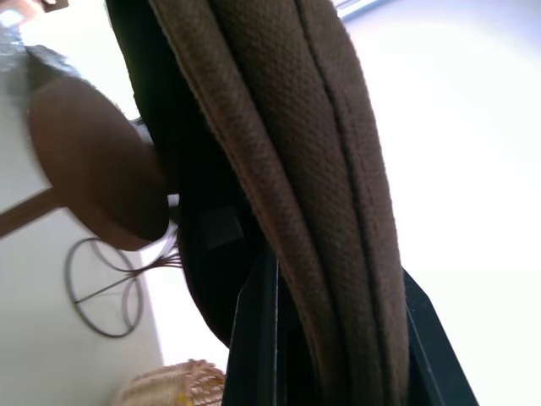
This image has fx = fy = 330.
Prompt: Is distance camera to the cap at [296, 170] smaller than 3cm?
Options: Yes | No
Response: No

Prompt: Is distance camera to the spot at [284, 169] smaller than 3cm?
Options: No | Yes
Response: No

Prompt: Is distance camera to the spot at [310, 50] smaller than 2cm?
Options: Yes | No
Response: No

Prompt: Is distance camera to the spot at [460, 377] smaller than 10cm?
Options: No | Yes
Response: Yes

